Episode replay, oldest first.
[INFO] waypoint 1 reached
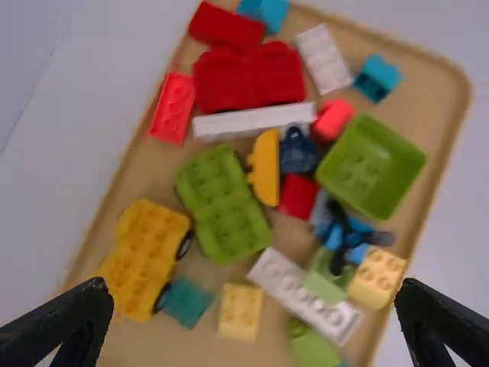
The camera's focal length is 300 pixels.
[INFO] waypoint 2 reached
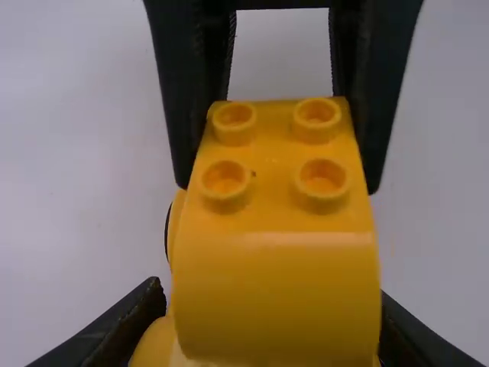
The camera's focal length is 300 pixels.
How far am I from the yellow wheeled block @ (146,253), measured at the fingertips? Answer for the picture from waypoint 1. approximately 18.3 cm
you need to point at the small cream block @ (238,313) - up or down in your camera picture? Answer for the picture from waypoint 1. down
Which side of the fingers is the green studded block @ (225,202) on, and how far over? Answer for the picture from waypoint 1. left: 2.2 cm
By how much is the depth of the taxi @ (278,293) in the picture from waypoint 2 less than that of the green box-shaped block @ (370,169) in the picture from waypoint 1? 20.2 cm
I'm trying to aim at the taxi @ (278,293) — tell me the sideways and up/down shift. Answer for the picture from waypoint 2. right: 0.4 cm / up: 3.7 cm
